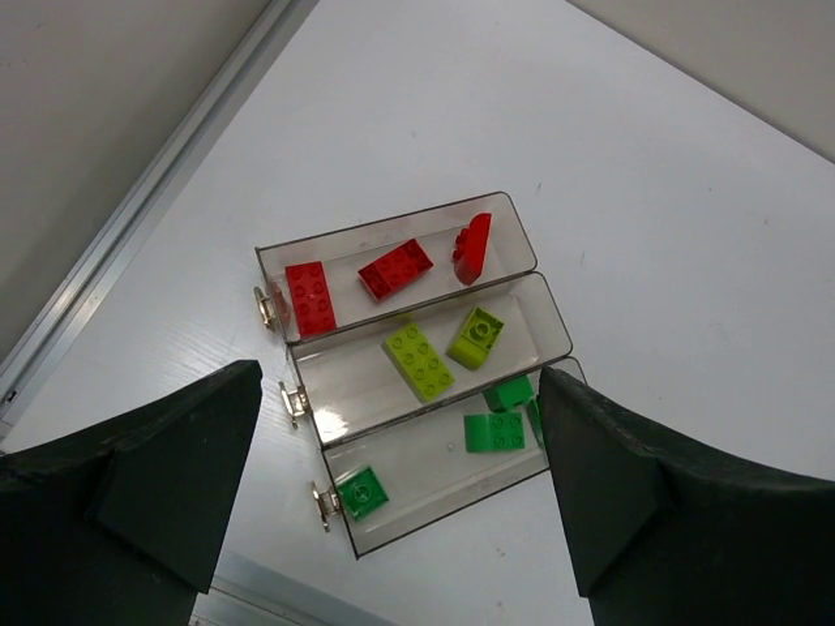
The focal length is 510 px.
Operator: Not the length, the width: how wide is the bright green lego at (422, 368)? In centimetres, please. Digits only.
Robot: 3.4
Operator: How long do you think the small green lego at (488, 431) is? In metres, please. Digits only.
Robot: 0.051
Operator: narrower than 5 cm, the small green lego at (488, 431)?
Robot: yes
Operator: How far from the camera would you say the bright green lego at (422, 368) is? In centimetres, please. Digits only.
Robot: 43.5
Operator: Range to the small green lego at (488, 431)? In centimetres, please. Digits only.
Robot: 43.8
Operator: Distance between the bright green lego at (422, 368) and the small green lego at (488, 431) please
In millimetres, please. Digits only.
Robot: 78
